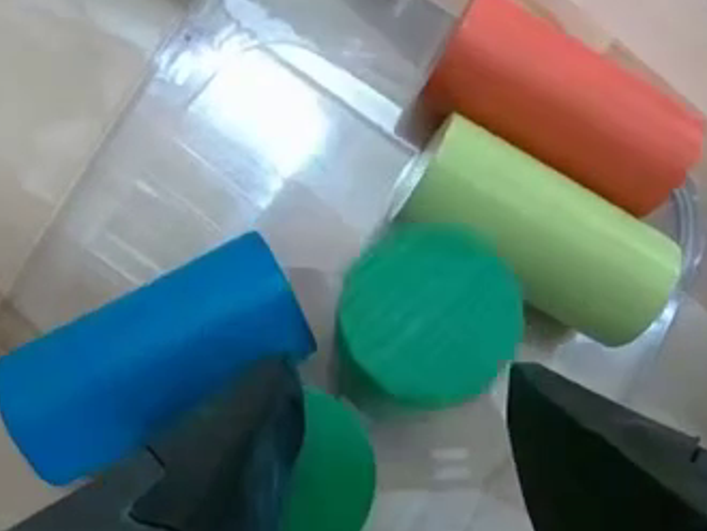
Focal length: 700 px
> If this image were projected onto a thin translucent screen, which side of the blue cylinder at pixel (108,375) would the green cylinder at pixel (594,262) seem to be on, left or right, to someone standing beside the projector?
Right
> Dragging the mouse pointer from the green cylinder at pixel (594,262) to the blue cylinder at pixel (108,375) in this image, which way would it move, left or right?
Left
